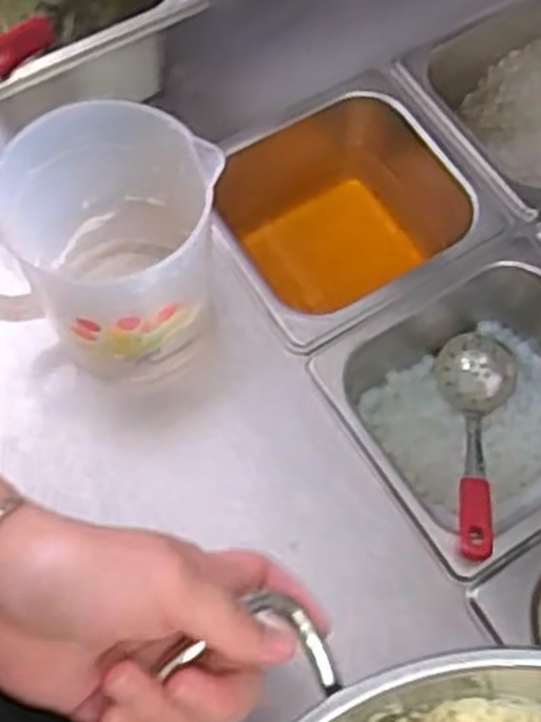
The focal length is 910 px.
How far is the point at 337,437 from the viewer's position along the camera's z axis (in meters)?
0.537

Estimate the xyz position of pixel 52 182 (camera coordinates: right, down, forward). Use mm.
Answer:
(-119, -97, 496)

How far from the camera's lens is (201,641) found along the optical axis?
1.036ft

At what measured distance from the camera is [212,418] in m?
0.547

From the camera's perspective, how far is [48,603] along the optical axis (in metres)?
0.288

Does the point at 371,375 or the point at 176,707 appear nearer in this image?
the point at 176,707

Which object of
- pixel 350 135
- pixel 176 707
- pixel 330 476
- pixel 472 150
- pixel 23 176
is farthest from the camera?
pixel 350 135

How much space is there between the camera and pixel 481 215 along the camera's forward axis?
23.36 inches

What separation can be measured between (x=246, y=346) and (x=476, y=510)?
6.56 inches

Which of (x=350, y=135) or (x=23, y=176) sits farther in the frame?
(x=350, y=135)

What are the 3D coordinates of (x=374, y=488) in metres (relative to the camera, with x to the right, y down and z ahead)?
(0.059, 0.073, 0.522)

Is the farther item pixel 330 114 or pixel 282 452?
pixel 330 114

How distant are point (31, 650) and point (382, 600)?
0.236 metres

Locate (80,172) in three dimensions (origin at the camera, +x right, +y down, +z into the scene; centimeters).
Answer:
(-10.4, -10.4, 50.0)

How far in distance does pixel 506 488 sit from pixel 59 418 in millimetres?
286

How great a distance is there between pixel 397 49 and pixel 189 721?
1.689 feet

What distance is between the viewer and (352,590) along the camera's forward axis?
0.497 m

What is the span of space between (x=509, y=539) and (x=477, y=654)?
0.184 metres

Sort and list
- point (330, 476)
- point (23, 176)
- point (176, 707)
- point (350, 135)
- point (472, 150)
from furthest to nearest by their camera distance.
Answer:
1. point (350, 135)
2. point (472, 150)
3. point (330, 476)
4. point (23, 176)
5. point (176, 707)

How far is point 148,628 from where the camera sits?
0.300 meters

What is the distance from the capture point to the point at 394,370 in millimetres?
616

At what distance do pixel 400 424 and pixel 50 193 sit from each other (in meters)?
0.271

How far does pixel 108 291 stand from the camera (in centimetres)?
44.0
